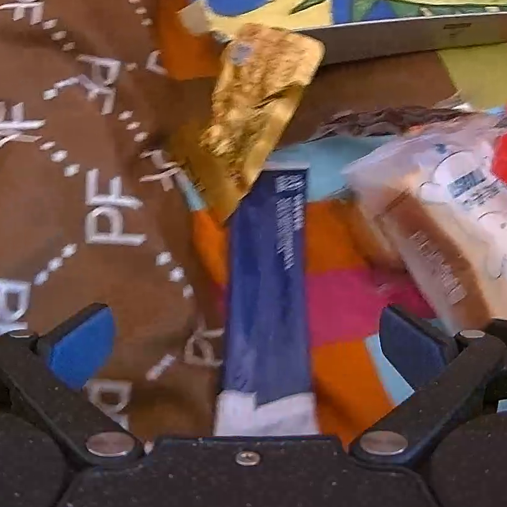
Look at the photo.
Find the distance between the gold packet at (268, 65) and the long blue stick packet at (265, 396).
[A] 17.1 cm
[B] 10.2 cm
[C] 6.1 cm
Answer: A
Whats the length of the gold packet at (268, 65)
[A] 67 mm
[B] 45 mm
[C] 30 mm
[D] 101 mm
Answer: D
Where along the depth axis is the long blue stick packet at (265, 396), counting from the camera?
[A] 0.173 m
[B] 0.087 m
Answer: A
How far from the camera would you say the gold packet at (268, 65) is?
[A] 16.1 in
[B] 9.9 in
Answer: B
